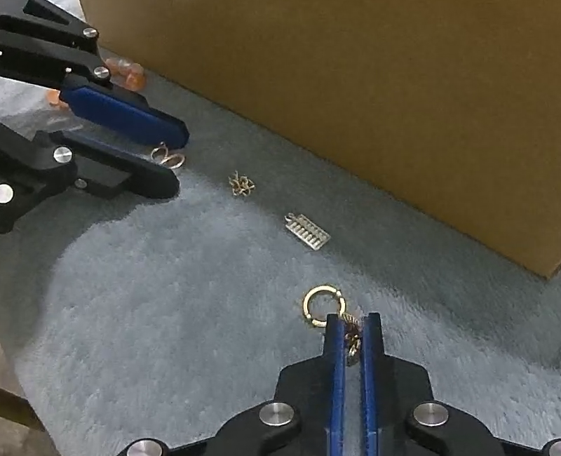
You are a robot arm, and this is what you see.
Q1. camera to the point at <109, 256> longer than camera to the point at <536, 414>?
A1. yes

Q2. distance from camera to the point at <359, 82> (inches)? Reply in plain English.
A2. Depth: 4.8 in.

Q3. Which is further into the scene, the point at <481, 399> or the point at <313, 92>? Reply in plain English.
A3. The farther one is the point at <313, 92>.

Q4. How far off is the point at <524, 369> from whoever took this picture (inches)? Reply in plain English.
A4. The camera is 4.2 in from the point at <524, 369>.

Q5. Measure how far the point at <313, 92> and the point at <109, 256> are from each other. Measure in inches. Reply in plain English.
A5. Roughly 3.6 in in a straight line.

